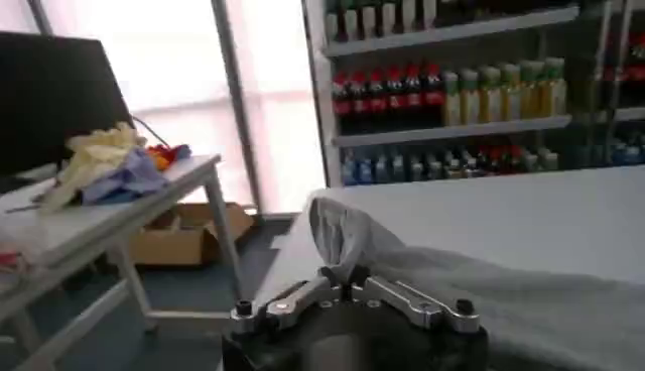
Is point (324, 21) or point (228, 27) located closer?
point (324, 21)

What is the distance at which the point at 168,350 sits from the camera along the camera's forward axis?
1383mm

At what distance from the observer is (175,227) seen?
7.066ft

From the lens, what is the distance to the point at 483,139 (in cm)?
142.5

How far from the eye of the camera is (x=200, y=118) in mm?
2160

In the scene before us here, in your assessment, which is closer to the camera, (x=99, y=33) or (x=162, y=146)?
(x=162, y=146)

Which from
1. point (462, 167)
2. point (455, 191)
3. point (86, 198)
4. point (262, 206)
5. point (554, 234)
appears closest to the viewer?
point (554, 234)

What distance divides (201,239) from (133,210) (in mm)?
1210

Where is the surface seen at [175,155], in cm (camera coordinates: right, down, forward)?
(-49.8, -11.5, 111.9)

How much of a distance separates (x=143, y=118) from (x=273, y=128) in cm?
92.0

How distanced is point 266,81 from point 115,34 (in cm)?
101.0

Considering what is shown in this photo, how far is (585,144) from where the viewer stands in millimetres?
1166

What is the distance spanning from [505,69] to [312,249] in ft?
3.851

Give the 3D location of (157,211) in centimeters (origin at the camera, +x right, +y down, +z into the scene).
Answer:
(-41.5, 5.4, 82.9)

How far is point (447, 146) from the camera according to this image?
4.988 feet

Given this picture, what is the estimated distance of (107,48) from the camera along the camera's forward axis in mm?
2096

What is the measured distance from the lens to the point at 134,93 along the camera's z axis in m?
2.177
